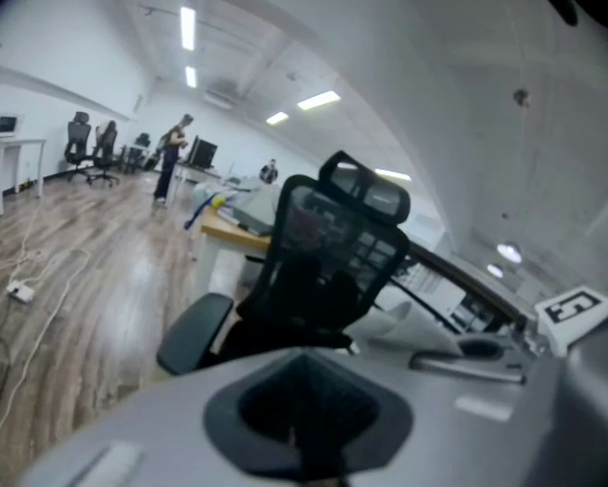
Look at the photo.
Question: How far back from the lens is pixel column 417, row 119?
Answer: About 1.44 meters.

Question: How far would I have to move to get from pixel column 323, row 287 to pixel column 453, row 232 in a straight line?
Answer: About 5.06 meters.

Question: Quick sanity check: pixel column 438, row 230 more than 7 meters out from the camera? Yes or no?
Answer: No.

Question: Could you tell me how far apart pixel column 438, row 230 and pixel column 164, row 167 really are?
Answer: About 6.47 meters.

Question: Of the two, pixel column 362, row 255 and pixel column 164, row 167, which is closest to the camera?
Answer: Pixel column 362, row 255.

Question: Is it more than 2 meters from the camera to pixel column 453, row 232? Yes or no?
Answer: Yes.

